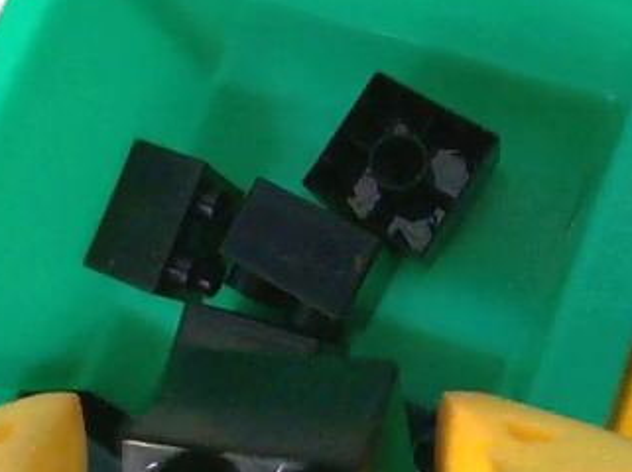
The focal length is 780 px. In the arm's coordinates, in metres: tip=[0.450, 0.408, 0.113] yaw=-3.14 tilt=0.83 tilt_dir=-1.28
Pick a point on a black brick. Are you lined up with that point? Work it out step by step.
Black brick: pixel (266, 457)
Going straight down, the gripper lands at: (266, 431)
Offset right in the image ≈ 0.001 m
Offset up in the image ≈ -0.003 m
Image right, in the arm's axes = (cos(yaw), sin(yaw)) = (cos(-3.14), sin(-3.14)) = (-1.000, -0.002)
Image up, in the arm's axes = (-sin(yaw), cos(yaw)) = (0.002, -1.000)
Move = offset right × image right + offset up × image up = 0.001 × (-1.000, -0.002) + (-0.003) × (0.002, -1.000) = (-0.001, 0.003) m
Goal = tip + move = (0.450, 0.408) + (-0.001, 0.003) = (0.449, 0.411) m
Length of the move = √((-0.001)² + 0.003²) = 0.003 m
Lined up (within 0.02 m)? 0.003 < 0.02, so yes
